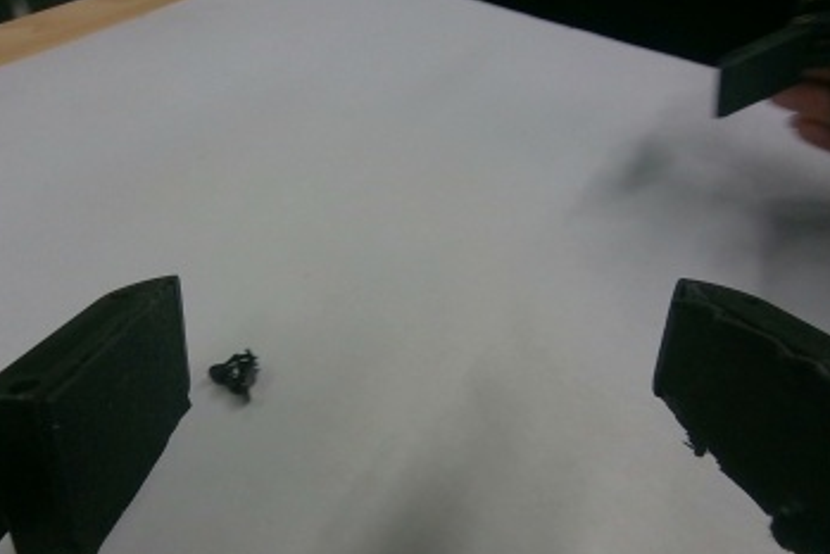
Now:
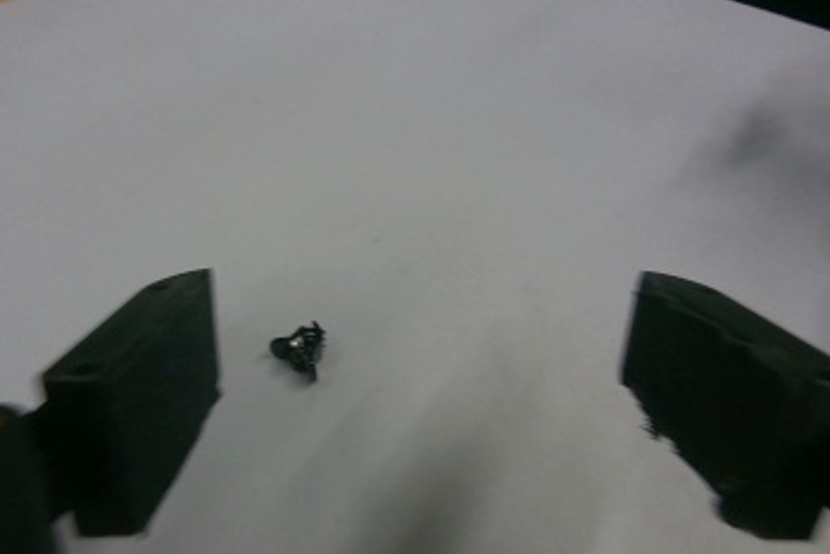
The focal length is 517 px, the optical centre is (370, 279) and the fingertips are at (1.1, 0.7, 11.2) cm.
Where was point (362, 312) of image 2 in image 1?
[296, 339]
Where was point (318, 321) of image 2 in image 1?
[251, 348]
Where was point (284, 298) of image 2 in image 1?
[222, 330]
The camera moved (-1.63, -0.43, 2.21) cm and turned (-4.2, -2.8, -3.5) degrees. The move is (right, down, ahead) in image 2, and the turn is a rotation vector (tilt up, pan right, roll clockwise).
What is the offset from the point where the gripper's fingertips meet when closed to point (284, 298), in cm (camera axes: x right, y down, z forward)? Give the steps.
Same point in image 1: (222, 330)
Lens distortion: small
Without the rotation = (222, 330) rotated by (4.2, 2.8, 3.5) degrees = (248, 283)
Disparity in x = 248 - 284 = -36 px
Pixels from centre = 248 - 370 = -122 px
Depth = (focal length * move right - pixels from centre * move ahead) / disparity = (517 * (-1.63) - (-122) * 2.21) / (-36) = (-842.71 - (-269.62)) / (-36) = -573.09 / (-36) = 15.9 cm
Right of the camera = (x - centre x) * depth / focal length = (284 - 370) * 15.9 / 517 = -2.6 cm
Down from the camera = (y - centre y) * depth / focal length = (298 - 279) * 15.9 / 517 = 0.6 cm
Offset = (right, down, depth) - fingertips = (-2.6, 0.6, 15.9) - (1.1, 0.7, 11.2) = (-3.7, -0.1, 4.7) cm
Between the fingers? no
